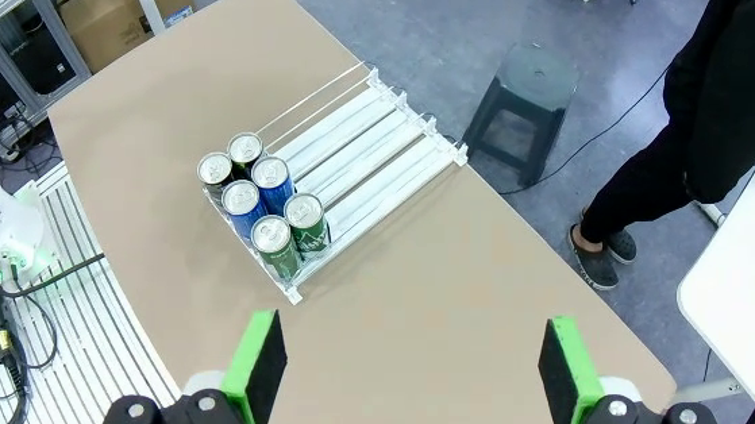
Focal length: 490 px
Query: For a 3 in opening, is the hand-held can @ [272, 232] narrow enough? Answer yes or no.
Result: Yes.
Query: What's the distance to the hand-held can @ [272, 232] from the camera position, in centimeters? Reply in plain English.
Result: The range from the camera to the hand-held can @ [272, 232] is 60.3 cm.
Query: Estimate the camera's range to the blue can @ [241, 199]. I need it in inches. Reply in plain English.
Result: From the lens, the blue can @ [241, 199] is about 24.5 in away.
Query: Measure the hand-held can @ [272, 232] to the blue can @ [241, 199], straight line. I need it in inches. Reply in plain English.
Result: The estimated distance from the blue can @ [241, 199] to the hand-held can @ [272, 232] is 2.7 in.
